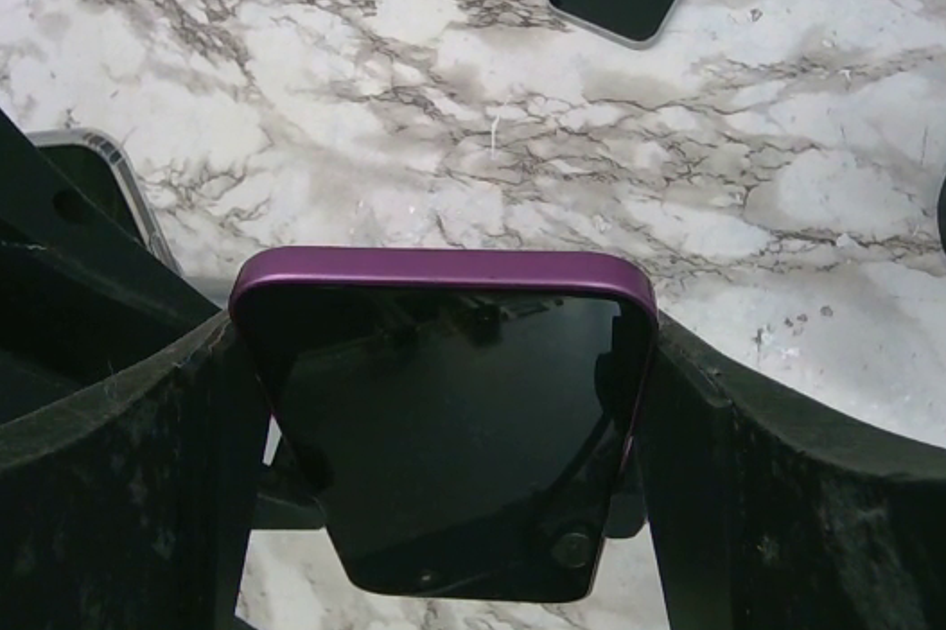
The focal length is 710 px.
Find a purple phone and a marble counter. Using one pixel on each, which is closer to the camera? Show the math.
Purple phone: at (444, 440), depth ≈ 13.3 cm
Marble counter: at (347, 115), depth ≈ 42.9 cm
Compare the depths: 13.3 < 42.9
Answer: purple phone
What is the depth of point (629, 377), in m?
0.118
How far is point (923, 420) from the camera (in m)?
0.331
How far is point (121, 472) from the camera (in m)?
0.082
